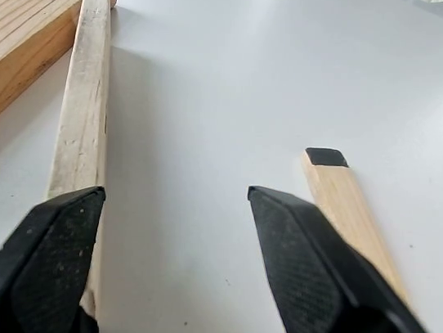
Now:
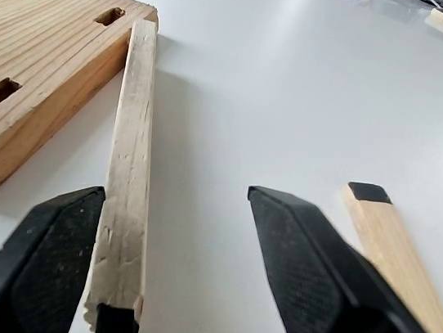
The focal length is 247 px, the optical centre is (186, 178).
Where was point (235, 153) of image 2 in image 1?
[194, 126]
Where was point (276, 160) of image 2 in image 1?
[236, 132]
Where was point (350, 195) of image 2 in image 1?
[307, 161]
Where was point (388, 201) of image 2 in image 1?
[345, 165]
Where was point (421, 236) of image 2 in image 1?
[377, 198]
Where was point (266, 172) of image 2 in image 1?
[225, 143]
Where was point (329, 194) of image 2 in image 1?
[288, 162]
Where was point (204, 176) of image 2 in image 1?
[160, 150]
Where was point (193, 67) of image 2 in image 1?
[153, 40]
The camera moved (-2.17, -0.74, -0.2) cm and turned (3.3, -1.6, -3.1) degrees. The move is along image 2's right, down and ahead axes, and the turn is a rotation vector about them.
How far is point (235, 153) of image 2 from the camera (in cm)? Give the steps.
Match in image 1: (194, 126)
Lens distortion: small
With the camera's turn undone = (194, 126) rotated by (-3.3, 1.6, 3.1) degrees = (203, 141)
Disparity in x = 203 - 235 = -32 px
Pixels from centre = 203 - 186 = 17 px
Depth = (focal length × move right - pixels from centre × move ahead) / disparity = (247 × (-2.17) - 17 × (-0.2)) / (-32) = (-535.99 - (-3.4)) / (-32) = -532.59 / (-32) = 16.6 cm
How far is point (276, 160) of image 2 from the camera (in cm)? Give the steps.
Match in image 1: (236, 132)
Lens distortion: small
With the camera's turn undone = (236, 132) rotated by (-3.3, 1.6, 3.1) degrees = (245, 149)
Disparity in x = 245 - 276 = -31 px
Pixels from centre = 245 - 186 = 59 px
Depth = (focal length × move right - pixels from centre × move ahead) / disparity = (247 × (-2.17) - 59 × (-0.2)) / (-31) = (-535.99 - (-11.8)) / (-31) = -524.19 / (-31) = 16.9 cm
